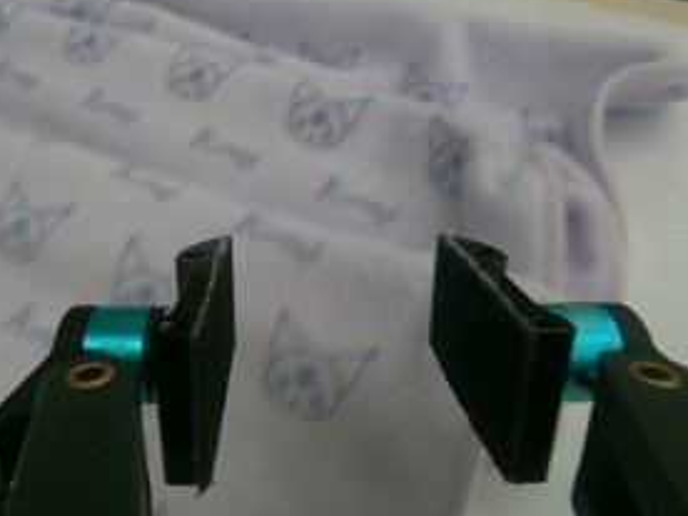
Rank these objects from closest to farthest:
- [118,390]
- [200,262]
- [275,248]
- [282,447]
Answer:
[118,390]
[200,262]
[282,447]
[275,248]

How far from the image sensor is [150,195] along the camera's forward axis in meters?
0.184

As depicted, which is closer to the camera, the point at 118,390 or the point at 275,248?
the point at 118,390

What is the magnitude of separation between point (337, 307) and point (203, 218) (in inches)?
2.24

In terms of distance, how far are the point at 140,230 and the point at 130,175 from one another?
0.084 feet

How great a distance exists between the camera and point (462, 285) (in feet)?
0.307

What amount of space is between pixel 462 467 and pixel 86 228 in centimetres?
14.0

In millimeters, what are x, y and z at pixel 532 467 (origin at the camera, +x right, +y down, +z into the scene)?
(26, 29, 78)

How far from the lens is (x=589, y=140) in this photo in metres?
0.211

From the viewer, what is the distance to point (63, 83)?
0.218 m

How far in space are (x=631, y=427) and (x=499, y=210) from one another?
0.111m

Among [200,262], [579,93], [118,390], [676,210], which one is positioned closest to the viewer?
[118,390]

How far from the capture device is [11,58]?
224 millimetres

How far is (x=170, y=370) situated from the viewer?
0.071 metres

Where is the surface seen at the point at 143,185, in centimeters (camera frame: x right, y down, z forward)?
(-7.2, -2.6, 18.6)

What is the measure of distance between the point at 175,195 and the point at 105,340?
11.8 cm

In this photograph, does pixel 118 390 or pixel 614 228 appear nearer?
pixel 118 390

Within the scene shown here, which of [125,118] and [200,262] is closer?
[200,262]

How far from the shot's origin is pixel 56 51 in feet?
0.737

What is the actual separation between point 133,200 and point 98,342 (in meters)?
0.120

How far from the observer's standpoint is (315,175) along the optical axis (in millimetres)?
199

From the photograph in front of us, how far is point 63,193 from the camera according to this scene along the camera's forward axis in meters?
0.185

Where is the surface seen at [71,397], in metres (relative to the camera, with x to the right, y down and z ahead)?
(-0.032, 0.016, 0.060)
